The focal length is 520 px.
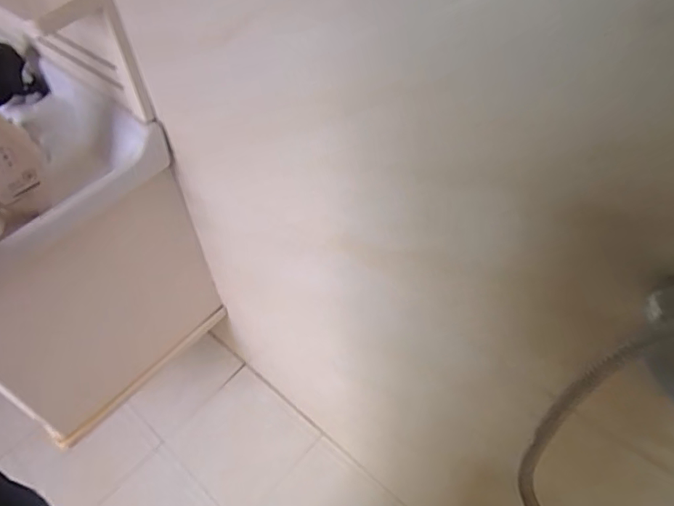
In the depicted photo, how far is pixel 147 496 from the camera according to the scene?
1.294m

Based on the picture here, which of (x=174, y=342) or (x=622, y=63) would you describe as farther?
(x=174, y=342)

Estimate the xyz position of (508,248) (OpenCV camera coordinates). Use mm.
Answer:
(150, -4, 476)

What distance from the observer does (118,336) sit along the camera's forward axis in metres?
1.098

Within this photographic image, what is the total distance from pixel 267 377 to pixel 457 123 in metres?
1.218

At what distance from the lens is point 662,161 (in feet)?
1.187

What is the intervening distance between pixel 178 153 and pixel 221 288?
0.417 m

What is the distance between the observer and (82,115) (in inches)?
38.69

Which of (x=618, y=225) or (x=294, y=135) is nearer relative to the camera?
(x=618, y=225)

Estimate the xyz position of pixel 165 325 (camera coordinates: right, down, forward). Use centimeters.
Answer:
(-39.5, 16.7, 116.5)

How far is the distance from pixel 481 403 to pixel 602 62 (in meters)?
0.438

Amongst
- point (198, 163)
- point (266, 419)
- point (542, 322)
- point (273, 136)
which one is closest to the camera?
point (542, 322)

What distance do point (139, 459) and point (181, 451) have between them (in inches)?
4.39

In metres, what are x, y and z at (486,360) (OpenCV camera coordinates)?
(0.170, 0.124, 0.614)

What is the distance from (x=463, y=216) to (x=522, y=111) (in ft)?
0.377

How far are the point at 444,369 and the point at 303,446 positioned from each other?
2.755 ft

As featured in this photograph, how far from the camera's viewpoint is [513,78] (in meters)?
0.397

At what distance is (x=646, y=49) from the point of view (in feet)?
1.114

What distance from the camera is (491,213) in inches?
18.53

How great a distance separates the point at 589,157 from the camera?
1.284 feet

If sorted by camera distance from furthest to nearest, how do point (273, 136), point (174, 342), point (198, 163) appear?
point (174, 342)
point (198, 163)
point (273, 136)

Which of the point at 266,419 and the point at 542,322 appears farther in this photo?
the point at 266,419

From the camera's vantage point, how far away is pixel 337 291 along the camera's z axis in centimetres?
75.8
